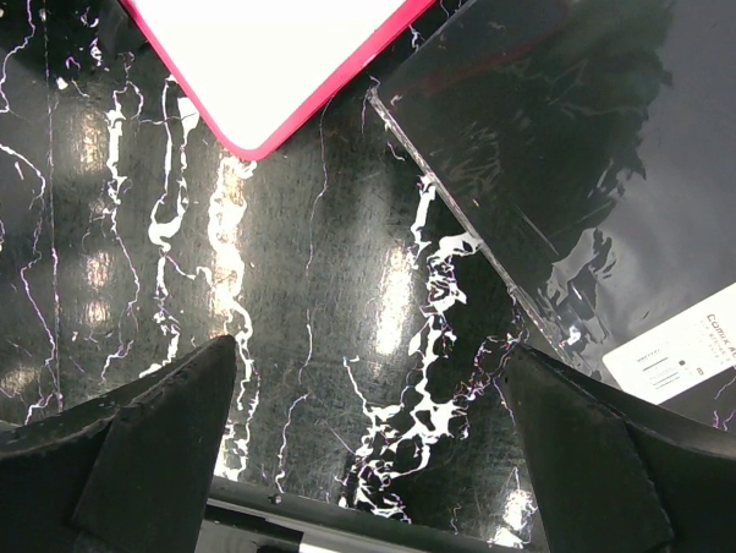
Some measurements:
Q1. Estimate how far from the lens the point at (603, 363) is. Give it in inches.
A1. 10.7

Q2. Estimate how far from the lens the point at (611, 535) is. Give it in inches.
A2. 3.2

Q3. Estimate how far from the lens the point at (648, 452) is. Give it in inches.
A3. 2.8

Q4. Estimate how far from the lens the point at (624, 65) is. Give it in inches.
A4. 9.3

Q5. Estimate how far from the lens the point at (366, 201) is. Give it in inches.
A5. 11.0

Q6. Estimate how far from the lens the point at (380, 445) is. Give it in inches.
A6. 12.9

